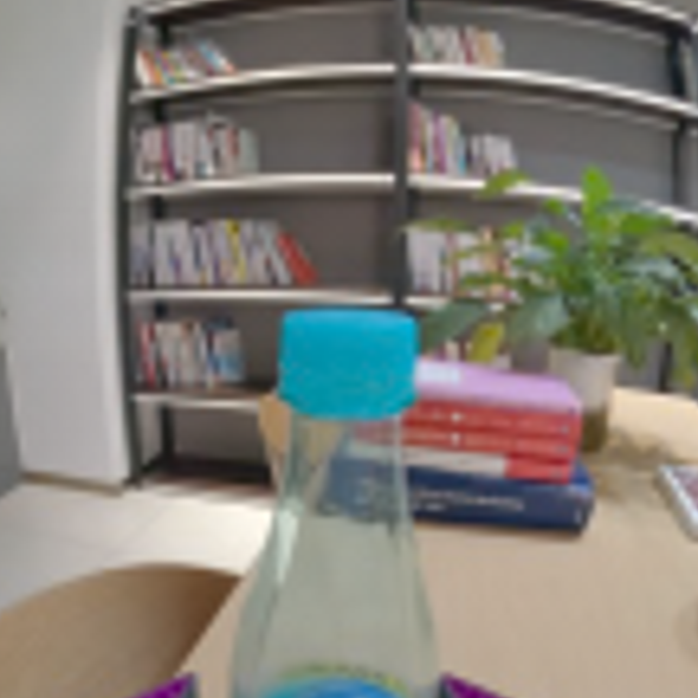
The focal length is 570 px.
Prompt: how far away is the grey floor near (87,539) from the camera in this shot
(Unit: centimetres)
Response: About 183.3cm.

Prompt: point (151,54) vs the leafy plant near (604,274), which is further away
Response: I'd go with point (151,54).

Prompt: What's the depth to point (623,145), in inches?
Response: 75.1in, roughly.

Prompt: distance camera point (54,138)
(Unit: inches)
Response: It's roughly 77.5in from the lens.

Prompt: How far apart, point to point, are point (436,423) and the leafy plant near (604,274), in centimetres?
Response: It's about 29.3cm.

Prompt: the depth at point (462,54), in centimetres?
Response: The camera is 183.1cm from point (462,54).

